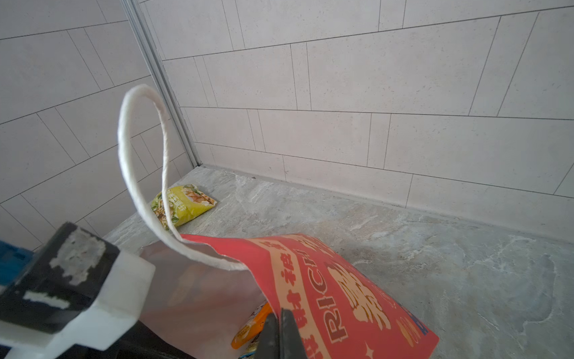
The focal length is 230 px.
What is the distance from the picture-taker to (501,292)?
1.165 ft

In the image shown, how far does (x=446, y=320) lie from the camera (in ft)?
1.095

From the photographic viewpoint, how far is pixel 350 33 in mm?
434

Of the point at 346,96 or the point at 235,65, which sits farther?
the point at 235,65

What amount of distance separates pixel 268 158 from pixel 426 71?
433 mm

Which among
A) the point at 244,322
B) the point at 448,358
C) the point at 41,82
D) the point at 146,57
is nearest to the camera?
the point at 448,358

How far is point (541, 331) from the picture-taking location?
30.9cm

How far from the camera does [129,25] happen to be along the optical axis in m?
0.658

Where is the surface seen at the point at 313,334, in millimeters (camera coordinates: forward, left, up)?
(114, -14, -75)

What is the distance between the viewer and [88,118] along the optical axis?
60.8cm

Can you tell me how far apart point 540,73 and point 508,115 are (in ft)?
0.196

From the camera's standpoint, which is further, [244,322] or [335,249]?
[335,249]

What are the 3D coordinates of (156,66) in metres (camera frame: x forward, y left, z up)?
(0.715, 0.410, 0.328)

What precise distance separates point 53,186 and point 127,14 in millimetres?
481

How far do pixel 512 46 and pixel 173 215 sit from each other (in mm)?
724

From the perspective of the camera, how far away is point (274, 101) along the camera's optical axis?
23.03 inches

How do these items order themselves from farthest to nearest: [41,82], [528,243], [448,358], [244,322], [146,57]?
[146,57] > [41,82] > [528,243] > [244,322] > [448,358]

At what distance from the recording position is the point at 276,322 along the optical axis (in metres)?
0.083

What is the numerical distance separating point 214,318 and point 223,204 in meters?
0.310

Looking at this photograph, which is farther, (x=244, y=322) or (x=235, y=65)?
(x=235, y=65)

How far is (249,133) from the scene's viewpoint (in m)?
0.683

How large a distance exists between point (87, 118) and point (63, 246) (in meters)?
0.683

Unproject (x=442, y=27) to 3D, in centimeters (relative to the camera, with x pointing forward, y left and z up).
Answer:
(37.2, -24.2, 21.9)
